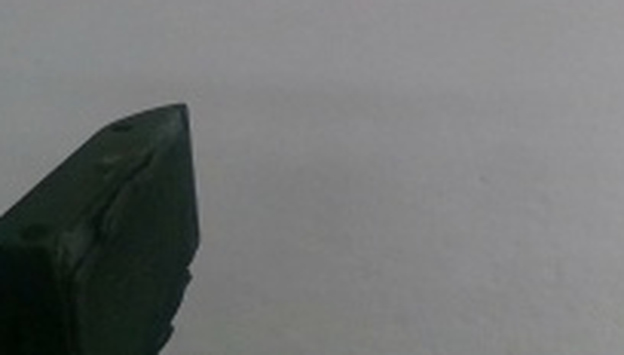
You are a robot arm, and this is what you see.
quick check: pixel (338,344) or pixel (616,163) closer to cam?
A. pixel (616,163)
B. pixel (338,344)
B
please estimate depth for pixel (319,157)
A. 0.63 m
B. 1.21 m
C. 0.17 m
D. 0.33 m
C
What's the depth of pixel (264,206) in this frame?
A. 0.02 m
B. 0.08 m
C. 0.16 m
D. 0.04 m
C
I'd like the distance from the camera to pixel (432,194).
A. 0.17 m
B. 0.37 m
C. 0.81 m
A
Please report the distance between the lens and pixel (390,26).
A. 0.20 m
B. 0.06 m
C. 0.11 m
A
